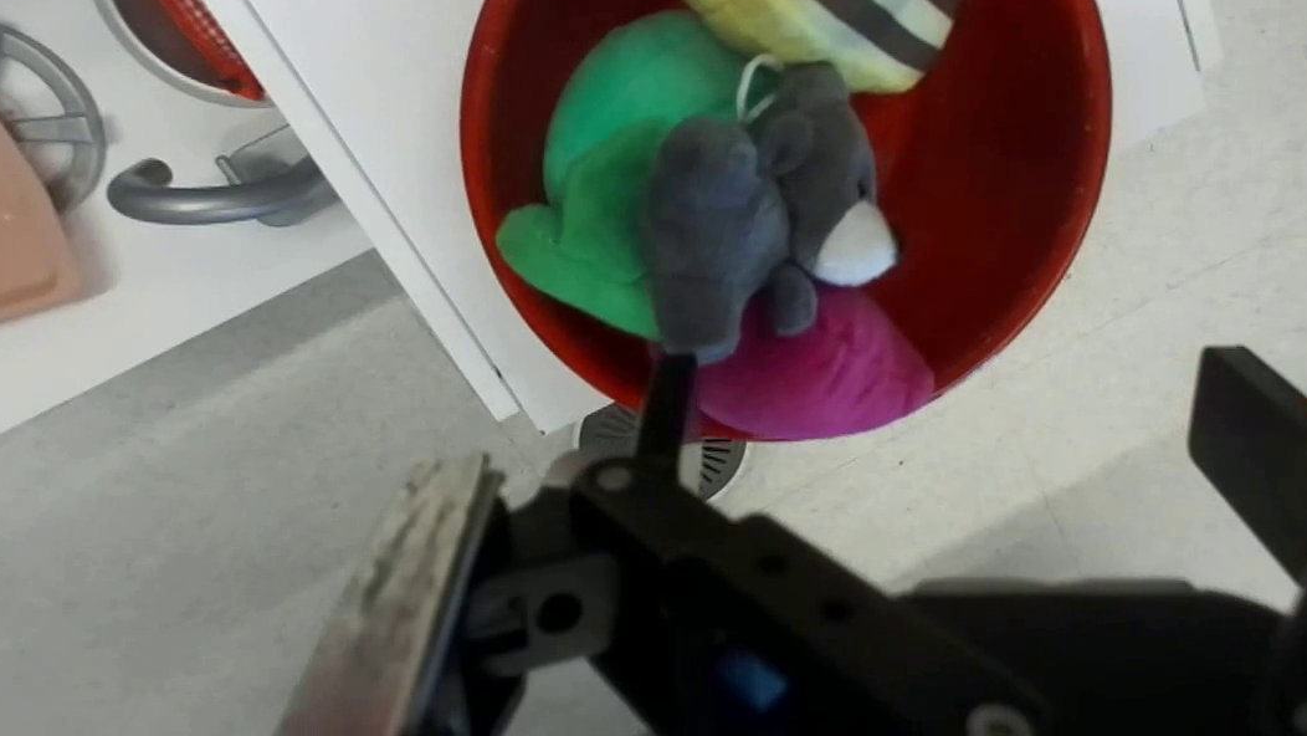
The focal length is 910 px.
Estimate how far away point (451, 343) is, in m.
0.288
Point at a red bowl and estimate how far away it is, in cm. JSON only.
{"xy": [989, 141], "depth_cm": 25.8}
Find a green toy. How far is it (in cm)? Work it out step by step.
Location: (657, 75)
Opposite edges: (571, 304), (672, 12)
Size in pixels = sqrt((672 - 571)^2 + (304 - 12)^2) = 309 px
True size ≈ 7.3 cm
Distance = focal length * true size / size in pixels = 910 * 7.3 / 309 = 21.5 cm
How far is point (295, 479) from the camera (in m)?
1.203
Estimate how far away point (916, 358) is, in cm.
24.1
